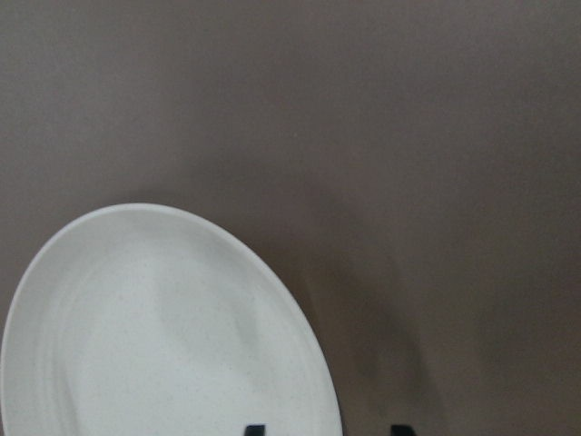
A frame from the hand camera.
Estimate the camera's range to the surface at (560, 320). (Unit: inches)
The surface at (560, 320) sits about 6.6 inches away.
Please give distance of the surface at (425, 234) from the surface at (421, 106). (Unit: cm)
Close to 5.5 centimeters.
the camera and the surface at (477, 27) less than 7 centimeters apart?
Nope
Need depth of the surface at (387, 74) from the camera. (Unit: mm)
Close to 187 millimeters.
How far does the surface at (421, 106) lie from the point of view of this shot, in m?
I'd say 0.182 meters.
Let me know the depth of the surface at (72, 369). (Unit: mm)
Close to 249 millimeters.
